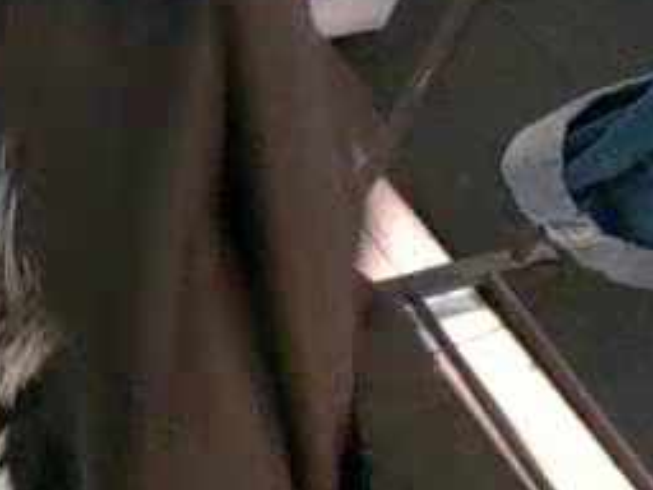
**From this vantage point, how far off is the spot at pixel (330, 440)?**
The spot at pixel (330, 440) sits about 2.9 inches away.

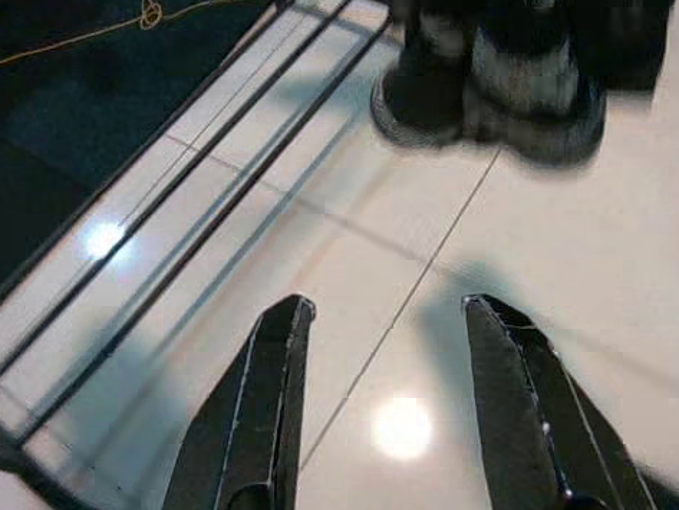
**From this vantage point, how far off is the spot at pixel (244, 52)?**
The spot at pixel (244, 52) sits about 47.3 inches away.

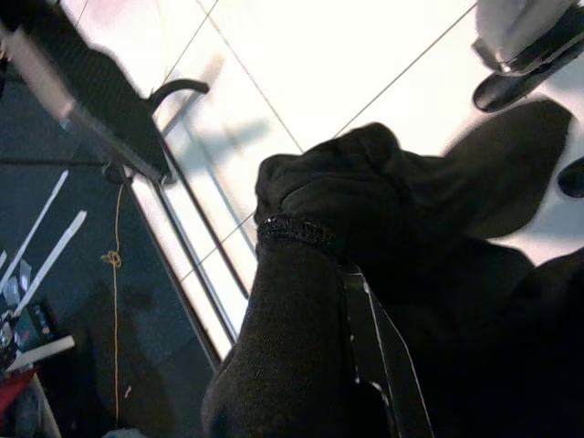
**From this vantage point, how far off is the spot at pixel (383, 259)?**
The spot at pixel (383, 259) sits about 5.1 inches away.

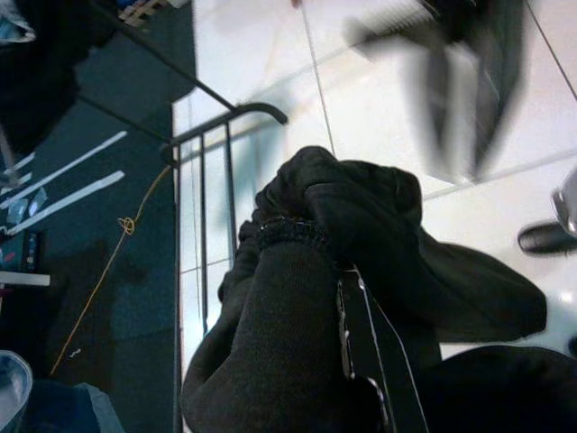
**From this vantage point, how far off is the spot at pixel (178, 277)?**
The spot at pixel (178, 277) sits about 45.7 inches away.

